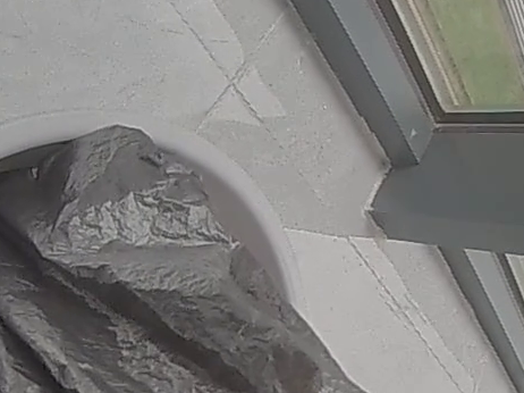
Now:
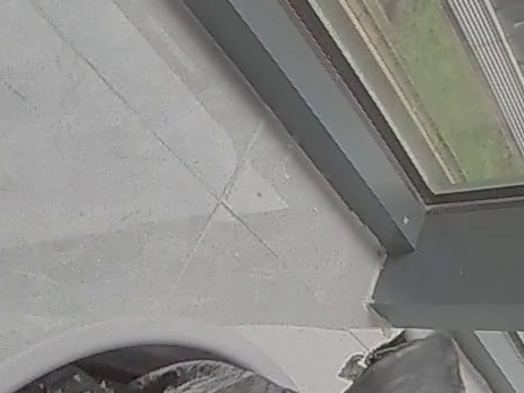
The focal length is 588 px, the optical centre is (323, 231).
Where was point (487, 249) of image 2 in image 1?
[490, 174]
